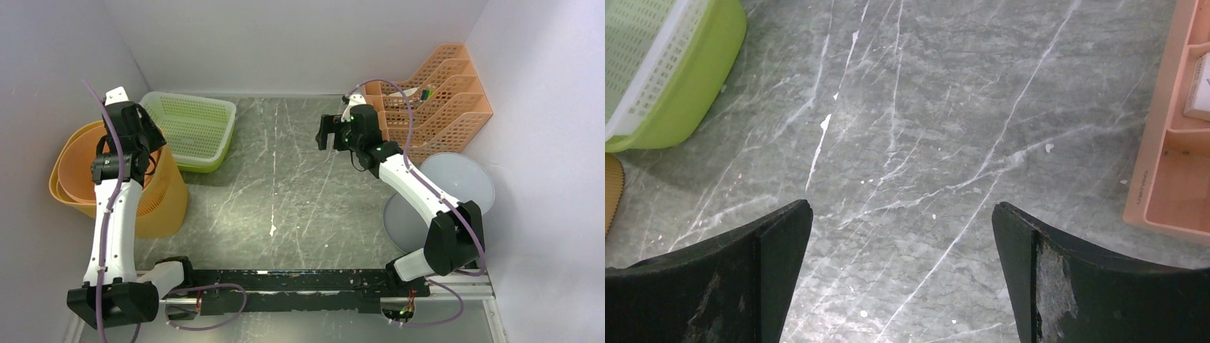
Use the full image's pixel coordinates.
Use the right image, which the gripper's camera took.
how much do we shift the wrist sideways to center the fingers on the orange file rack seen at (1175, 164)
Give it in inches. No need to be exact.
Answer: Right by 10 inches.
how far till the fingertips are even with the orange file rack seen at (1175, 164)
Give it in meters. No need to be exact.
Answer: 0.11 meters.
